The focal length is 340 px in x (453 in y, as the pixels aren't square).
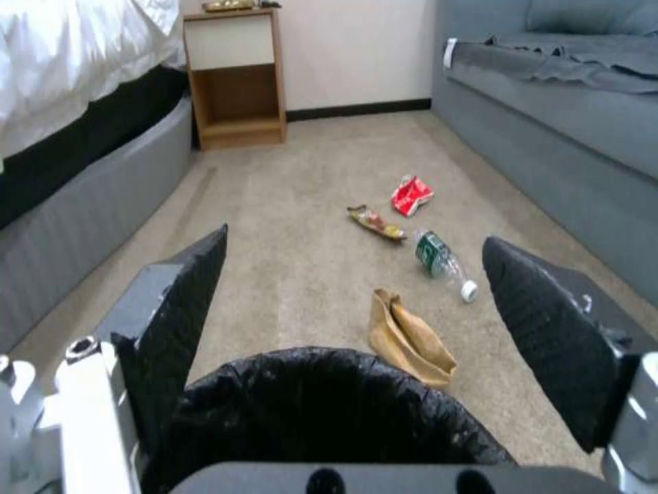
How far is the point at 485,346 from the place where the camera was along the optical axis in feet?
2.049

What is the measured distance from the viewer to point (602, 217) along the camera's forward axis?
2.480 feet

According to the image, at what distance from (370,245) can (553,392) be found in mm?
805

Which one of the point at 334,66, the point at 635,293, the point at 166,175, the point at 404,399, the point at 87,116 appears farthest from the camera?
the point at 334,66

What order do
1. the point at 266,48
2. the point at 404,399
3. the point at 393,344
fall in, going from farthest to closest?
the point at 266,48 > the point at 393,344 > the point at 404,399

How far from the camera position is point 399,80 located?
6.097 feet

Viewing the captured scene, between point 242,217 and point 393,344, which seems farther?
point 242,217

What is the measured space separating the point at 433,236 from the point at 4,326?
90.0 centimetres

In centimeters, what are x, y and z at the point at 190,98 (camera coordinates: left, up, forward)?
(64.0, 51.3, 154.4)

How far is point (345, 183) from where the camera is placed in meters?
1.218

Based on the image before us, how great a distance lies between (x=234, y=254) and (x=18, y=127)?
46.9cm

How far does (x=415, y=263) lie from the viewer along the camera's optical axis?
0.833 metres

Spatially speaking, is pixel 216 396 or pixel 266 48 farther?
pixel 266 48

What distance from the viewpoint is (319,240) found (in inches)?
36.78

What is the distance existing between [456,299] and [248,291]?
0.467m

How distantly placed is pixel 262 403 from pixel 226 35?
1.456m

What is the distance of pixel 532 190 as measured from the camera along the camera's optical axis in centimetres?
101.3

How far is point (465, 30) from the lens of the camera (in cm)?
162.8

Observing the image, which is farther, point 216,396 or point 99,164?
point 99,164

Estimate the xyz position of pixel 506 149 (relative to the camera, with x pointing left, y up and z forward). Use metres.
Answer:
(-0.606, 0.248, 1.140)

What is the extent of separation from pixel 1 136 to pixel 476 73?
1376 mm

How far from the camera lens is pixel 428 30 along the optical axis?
1783mm

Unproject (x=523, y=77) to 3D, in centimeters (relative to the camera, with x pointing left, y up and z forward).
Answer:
(-57.7, 37.6, 98.7)
